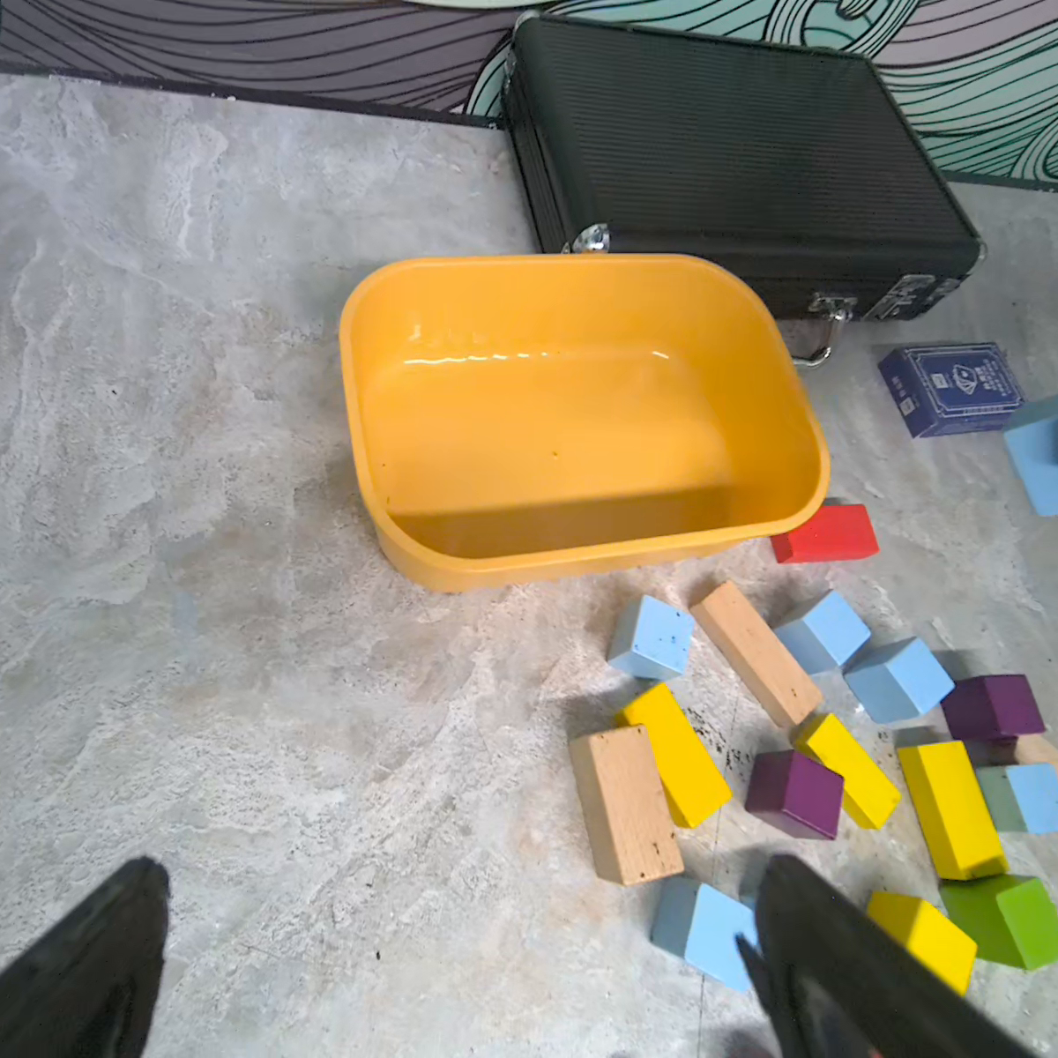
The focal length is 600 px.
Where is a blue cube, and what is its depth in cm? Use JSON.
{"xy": [827, 629], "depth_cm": 31.3}
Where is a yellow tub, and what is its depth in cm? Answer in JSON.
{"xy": [586, 428], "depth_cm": 36.5}
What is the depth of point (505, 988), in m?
0.26
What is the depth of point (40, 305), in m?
0.34
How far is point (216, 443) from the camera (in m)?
0.32
